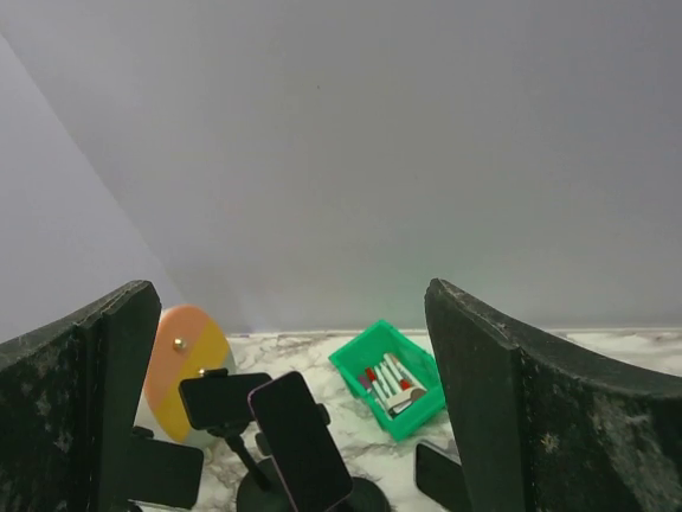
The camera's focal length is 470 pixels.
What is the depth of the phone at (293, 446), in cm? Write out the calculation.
True span ≈ 6.9 cm
Edges: (272, 457), (328, 431)
Span in the image = √((328 - 272)² + (457 - 431)²) = 62 px
Distance = focal length · true span / span in the image = 470 · 6.9 / 62 = 52.3 cm
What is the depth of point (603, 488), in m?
0.06
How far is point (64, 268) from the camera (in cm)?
89.8
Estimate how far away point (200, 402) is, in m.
0.58
